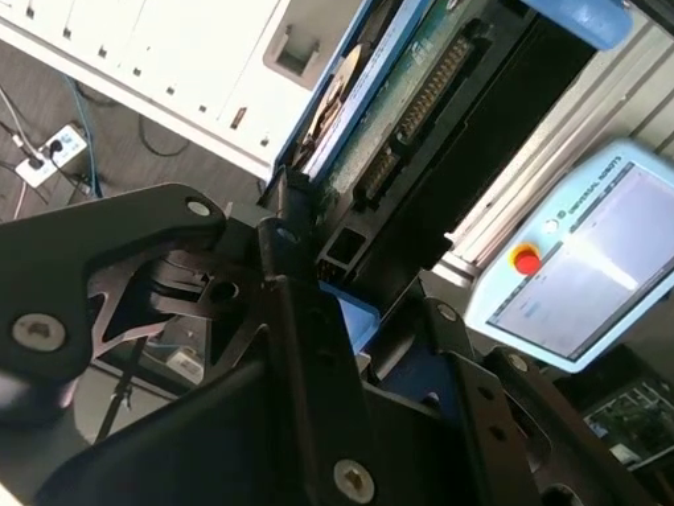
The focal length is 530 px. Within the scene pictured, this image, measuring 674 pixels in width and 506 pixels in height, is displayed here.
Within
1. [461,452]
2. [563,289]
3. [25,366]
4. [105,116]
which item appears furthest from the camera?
[105,116]

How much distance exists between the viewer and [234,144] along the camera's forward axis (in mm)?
614

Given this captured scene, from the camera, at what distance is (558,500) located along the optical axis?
0.321ft

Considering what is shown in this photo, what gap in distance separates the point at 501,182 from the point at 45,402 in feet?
2.111

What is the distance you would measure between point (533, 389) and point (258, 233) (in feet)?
0.222

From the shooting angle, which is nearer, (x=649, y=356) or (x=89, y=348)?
(x=89, y=348)

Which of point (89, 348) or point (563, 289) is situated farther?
point (563, 289)

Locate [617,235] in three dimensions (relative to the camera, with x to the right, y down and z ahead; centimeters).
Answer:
(34.2, -2.1, 65.8)

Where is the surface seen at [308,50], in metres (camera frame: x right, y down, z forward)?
(-0.030, -0.212, 0.549)

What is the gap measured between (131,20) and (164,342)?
1.444m

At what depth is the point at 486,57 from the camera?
109mm

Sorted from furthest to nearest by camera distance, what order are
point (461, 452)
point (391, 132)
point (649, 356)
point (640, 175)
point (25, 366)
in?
point (649, 356)
point (640, 175)
point (391, 132)
point (461, 452)
point (25, 366)

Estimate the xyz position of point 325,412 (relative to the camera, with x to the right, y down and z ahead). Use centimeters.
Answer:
(-0.2, 2.2, 7.2)

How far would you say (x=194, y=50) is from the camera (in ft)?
1.827

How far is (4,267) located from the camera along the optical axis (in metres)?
0.071

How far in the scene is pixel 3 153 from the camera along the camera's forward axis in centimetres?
146.7

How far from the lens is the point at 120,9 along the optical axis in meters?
0.532

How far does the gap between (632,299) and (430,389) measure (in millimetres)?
711

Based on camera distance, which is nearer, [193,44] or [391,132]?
[391,132]

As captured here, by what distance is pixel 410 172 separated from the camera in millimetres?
119

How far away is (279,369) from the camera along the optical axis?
80mm

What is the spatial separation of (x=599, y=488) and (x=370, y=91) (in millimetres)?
102

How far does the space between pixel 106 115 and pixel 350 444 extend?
155.5 centimetres
